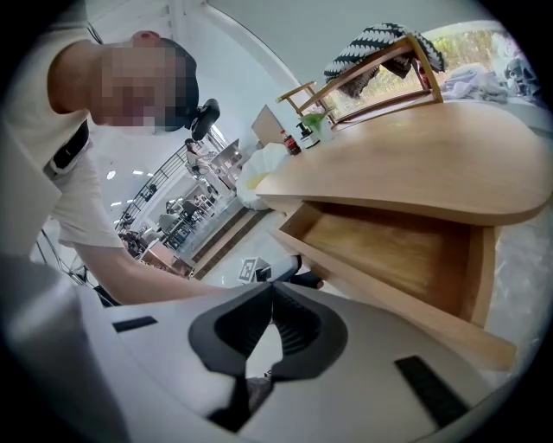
### What distance separates pixel (214, 142) from the camera?
498 cm

### What distance separates pixel (392, 192) from the camera?
13 cm

### What distance separates pixel (266, 266) from the camera?
29 cm

### What distance separates pixel (177, 133) from the camera?
527 cm

### What distance separates pixel (232, 228) from the camera?
175 cm

### What distance separates pixel (239, 150) from the camera?
205 cm

### From the camera, how far is pixel (209, 261)?
146 cm

